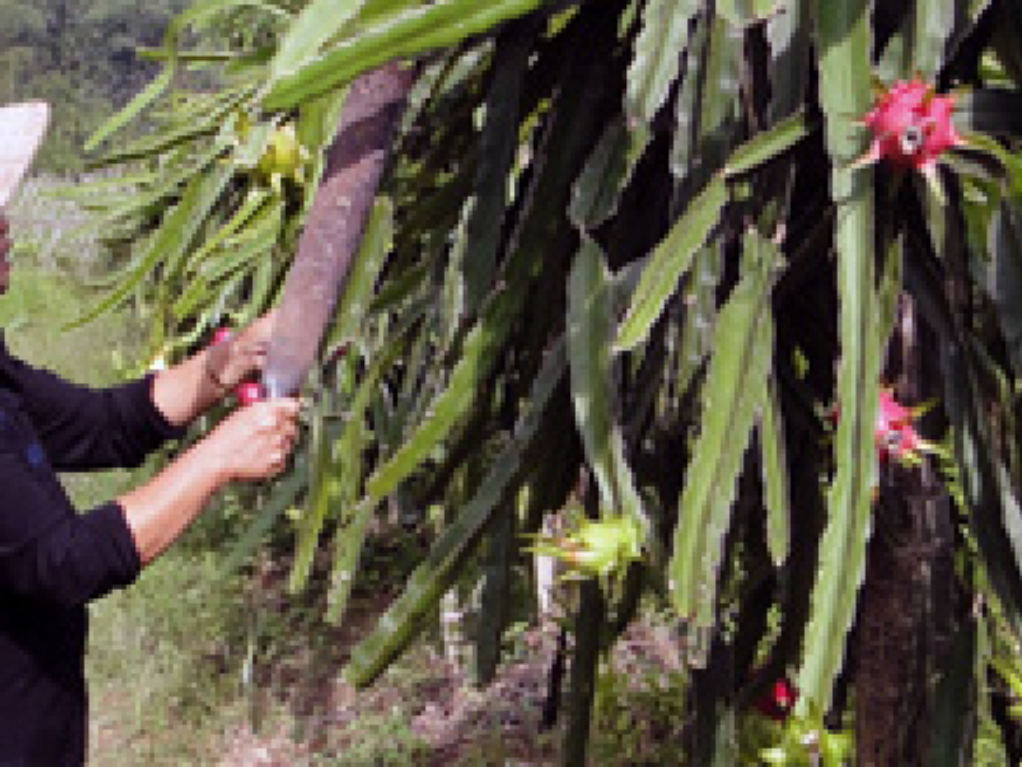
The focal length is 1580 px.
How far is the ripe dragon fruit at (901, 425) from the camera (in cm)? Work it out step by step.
Opposite edges: (891, 389), (891, 460)
True size ≈ 4.9 cm
Size in the image = 460 - 389 = 71 px
Depth = focal length * true size / size in the image = 1580 * 4.9 / 71 = 109.0 cm
